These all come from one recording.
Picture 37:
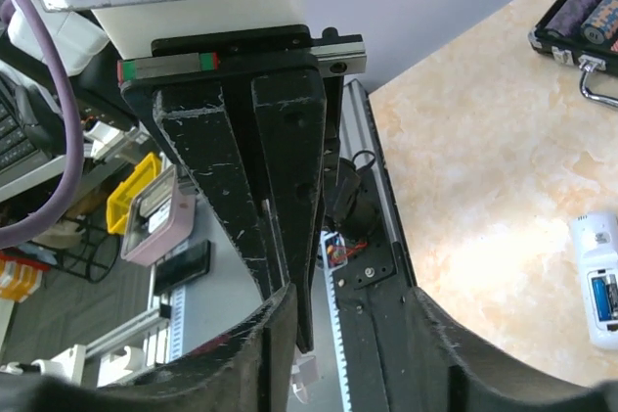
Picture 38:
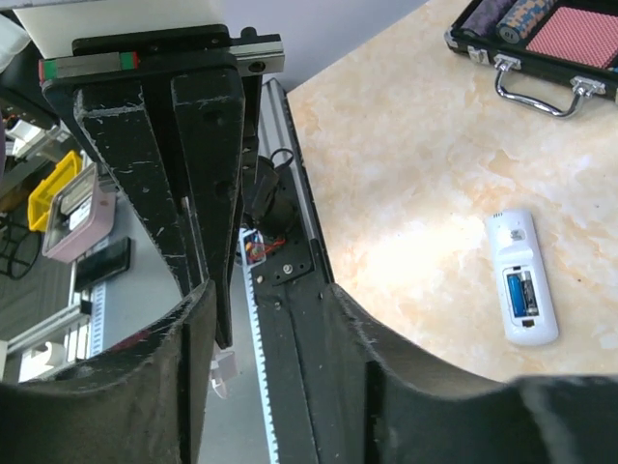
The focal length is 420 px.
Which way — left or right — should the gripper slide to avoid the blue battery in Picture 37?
Left.

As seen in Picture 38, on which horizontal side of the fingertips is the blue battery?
Right.

